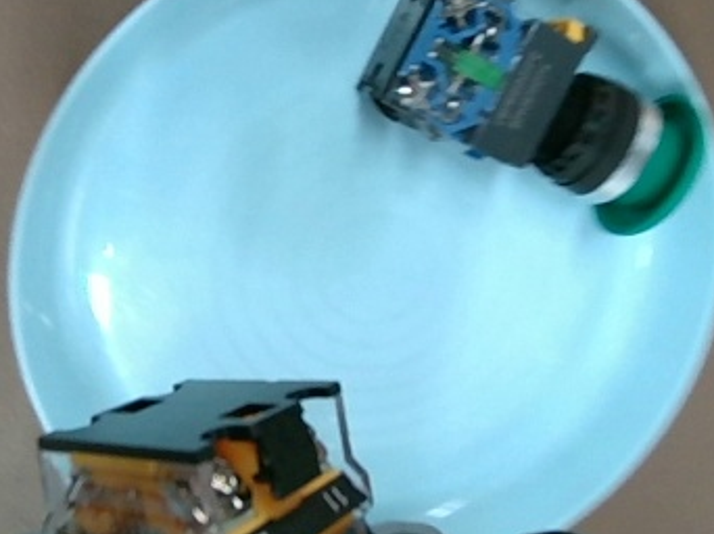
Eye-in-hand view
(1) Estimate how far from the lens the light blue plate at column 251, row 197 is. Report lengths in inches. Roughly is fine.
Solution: Approximately 8 inches
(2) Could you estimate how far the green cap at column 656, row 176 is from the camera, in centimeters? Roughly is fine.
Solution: Approximately 20 centimeters
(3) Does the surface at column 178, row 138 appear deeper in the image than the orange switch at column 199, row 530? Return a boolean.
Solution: True
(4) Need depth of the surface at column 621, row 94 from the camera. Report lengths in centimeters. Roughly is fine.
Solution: Approximately 19 centimeters
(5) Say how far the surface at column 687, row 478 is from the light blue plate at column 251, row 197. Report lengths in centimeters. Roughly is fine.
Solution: Approximately 17 centimeters
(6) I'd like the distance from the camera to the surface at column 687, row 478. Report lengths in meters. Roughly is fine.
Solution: Approximately 0.27 meters
